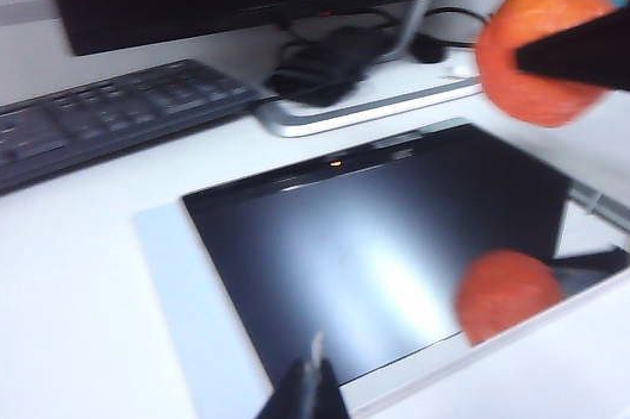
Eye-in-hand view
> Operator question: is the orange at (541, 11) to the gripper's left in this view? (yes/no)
no
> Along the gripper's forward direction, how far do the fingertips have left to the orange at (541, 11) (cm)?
20.0 centimetres
